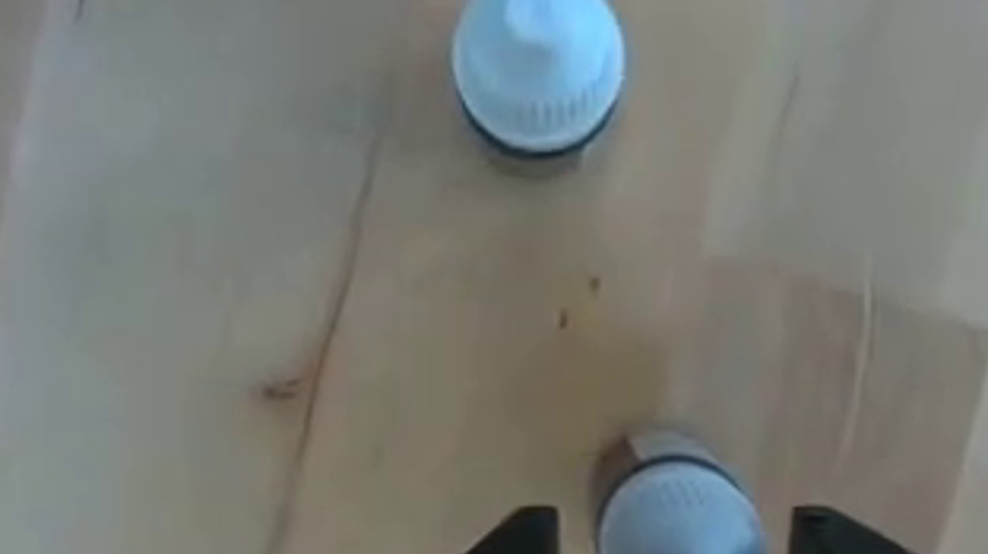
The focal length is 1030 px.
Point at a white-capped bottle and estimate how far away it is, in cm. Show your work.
Position in the image: (682, 527)
Edges: (593, 535), (764, 535)
Size in the image = 764 − 593 = 171 px
Physical size ≈ 1.8 cm
Depth = focal length × physical size / size in the image = 1030 × 1.8 / 171 = 10.8 cm
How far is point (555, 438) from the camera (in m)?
0.14
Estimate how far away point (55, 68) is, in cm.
13.2
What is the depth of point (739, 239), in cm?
13.8
